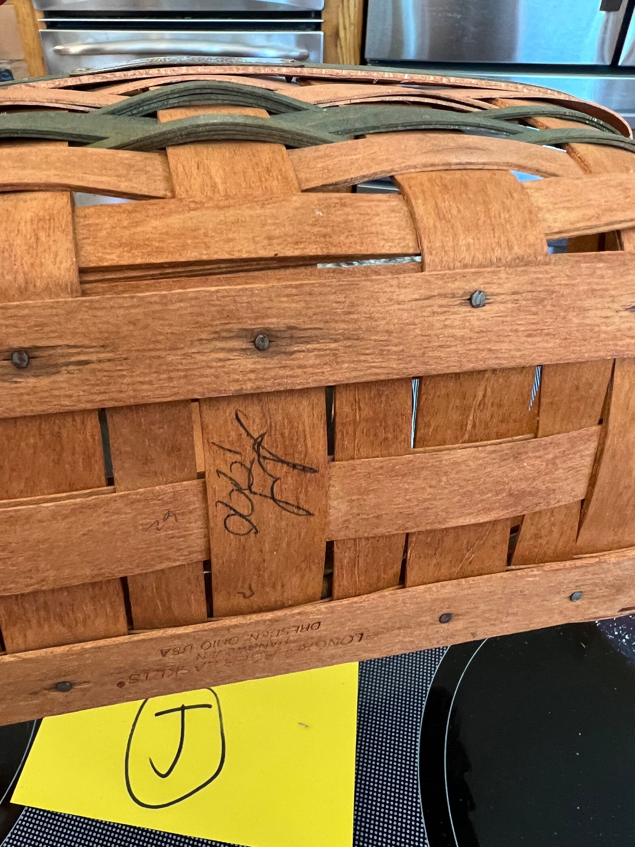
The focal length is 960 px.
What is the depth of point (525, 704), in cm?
118.0
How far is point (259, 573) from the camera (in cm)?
93.4
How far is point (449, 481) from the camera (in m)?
0.917
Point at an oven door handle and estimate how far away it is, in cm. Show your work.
Position in the image: (178, 49)
Edge pixels: (53, 49), (307, 52)
Apparent span = √((307 − 53)² + (52 − 49)²) = 254 px
Actual span ≈ 60.0 cm
Depth = focal length × actual span / apparent span = 960 × 60.0 / 254 = 226.8 cm
